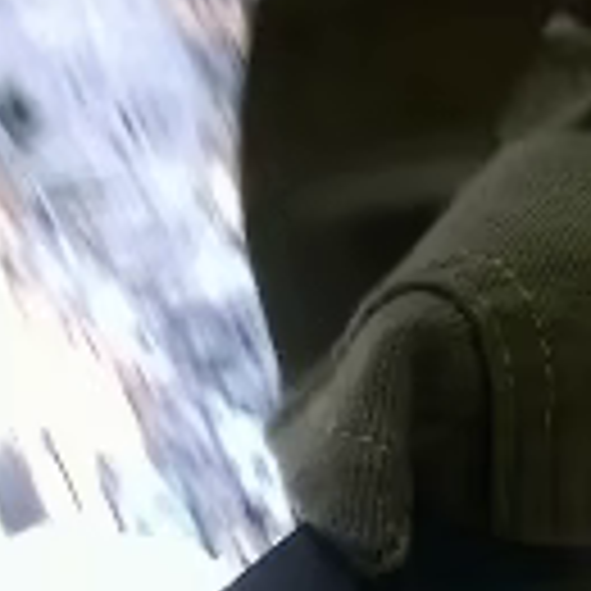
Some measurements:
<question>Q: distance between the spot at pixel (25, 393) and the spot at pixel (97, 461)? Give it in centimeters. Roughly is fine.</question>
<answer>4 cm or so.</answer>
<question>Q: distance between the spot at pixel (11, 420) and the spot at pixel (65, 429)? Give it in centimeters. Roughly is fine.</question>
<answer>2 cm or so.</answer>
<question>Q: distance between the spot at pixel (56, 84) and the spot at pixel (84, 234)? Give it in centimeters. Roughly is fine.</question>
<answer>7 cm or so.</answer>
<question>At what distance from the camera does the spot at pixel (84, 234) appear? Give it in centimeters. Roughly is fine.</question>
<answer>Somewhere near 45 cm.</answer>
